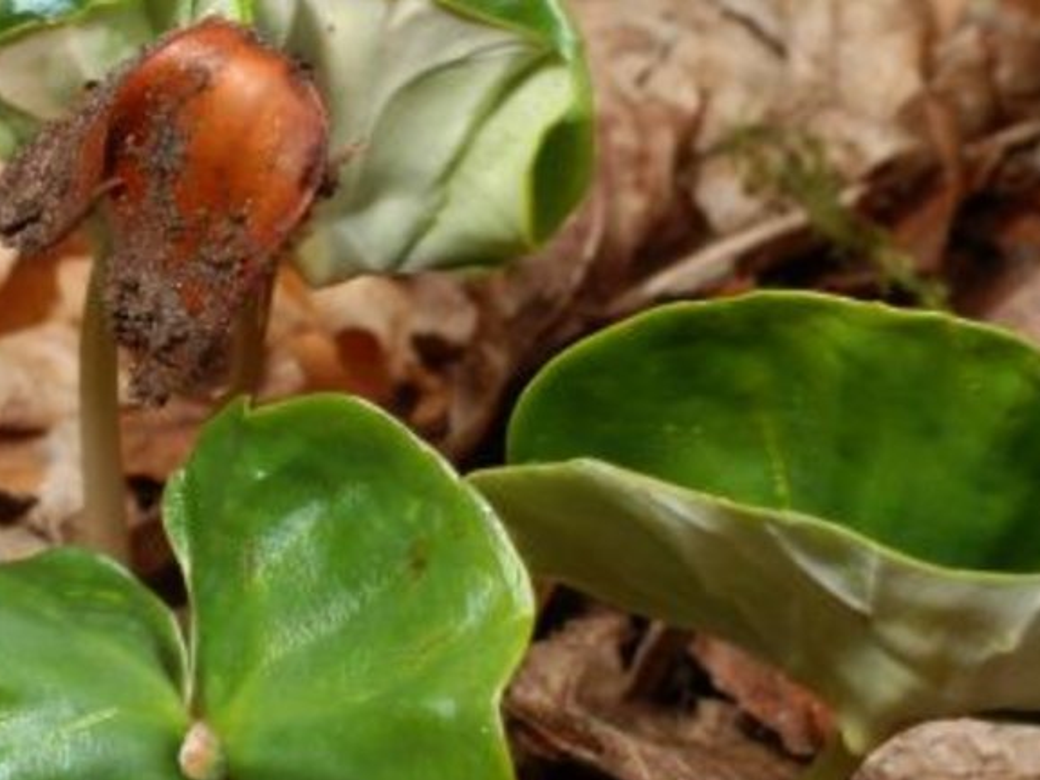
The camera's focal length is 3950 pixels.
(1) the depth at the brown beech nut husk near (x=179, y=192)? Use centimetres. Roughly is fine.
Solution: 17 cm
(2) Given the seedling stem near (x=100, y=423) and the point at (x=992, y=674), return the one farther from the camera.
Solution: the seedling stem near (x=100, y=423)
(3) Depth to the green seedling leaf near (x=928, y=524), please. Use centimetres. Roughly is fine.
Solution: 17 cm
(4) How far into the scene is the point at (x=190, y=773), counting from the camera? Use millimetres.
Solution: 170 mm
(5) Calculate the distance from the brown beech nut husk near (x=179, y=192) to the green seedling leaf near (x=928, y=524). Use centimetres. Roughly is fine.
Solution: 4 cm
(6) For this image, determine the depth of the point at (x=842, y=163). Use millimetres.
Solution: 286 mm
